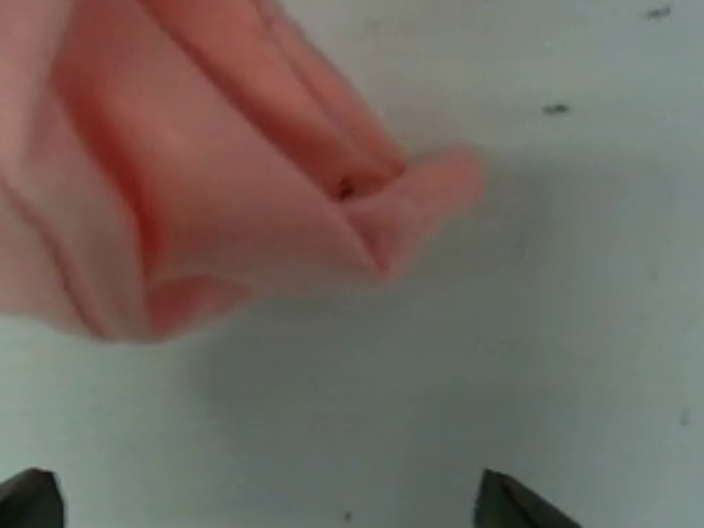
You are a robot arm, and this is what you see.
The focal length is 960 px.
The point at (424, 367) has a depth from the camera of 19cm.
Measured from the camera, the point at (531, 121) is 17cm away.
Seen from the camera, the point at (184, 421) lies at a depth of 20cm.
